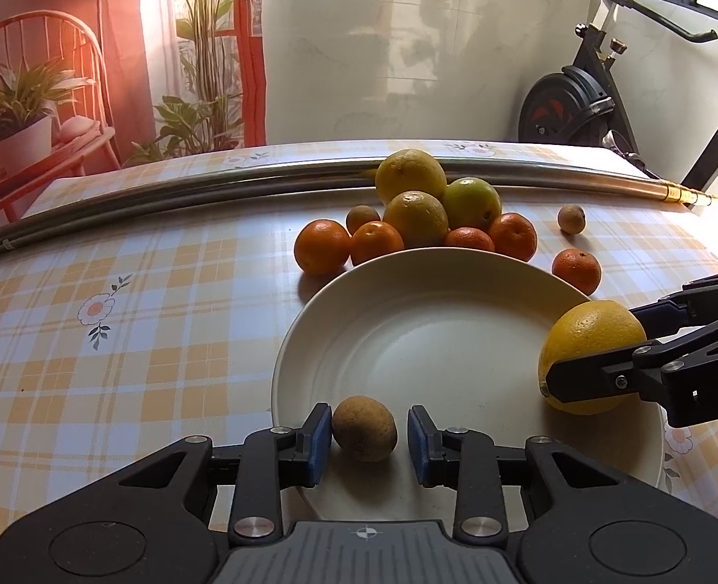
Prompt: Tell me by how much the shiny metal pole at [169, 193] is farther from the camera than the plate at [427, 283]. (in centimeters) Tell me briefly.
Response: Around 7.2 cm, I think.

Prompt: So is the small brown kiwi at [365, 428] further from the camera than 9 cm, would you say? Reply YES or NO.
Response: YES.

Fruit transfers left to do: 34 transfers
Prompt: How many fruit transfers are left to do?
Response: 34 transfers

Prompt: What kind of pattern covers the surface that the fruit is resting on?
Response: The surface has a plaid pattern with some flowers on it.

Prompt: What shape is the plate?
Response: The plate is round.

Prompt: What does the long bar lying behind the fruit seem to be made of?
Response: The long bar seems to be made of shiny metal.

